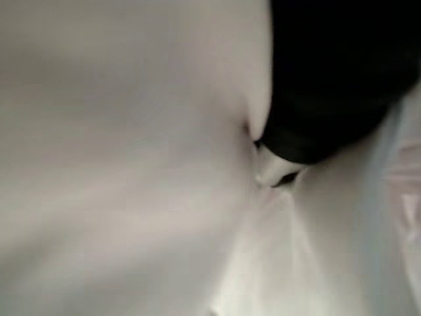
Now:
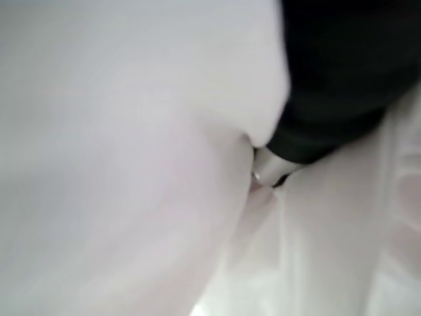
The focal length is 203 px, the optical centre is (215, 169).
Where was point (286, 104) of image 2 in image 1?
moved
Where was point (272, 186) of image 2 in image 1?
moved
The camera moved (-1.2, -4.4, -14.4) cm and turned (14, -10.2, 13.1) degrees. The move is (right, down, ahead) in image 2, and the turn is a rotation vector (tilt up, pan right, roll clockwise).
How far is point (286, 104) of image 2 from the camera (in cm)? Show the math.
Same point in image 1: it moved, so can't triangulate
Estimated depth ≈ 5.7 cm
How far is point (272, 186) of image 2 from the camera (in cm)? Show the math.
Same point in image 1: it moved, so can't triangulate
Estimated depth ≈ 9.2 cm
